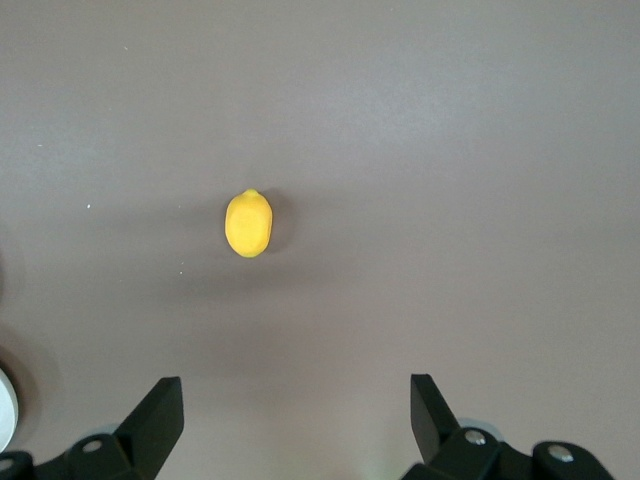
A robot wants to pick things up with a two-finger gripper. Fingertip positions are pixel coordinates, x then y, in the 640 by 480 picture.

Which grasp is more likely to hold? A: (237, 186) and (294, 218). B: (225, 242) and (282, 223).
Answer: B

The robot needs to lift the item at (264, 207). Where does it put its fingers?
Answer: [[221, 220], [279, 225]]

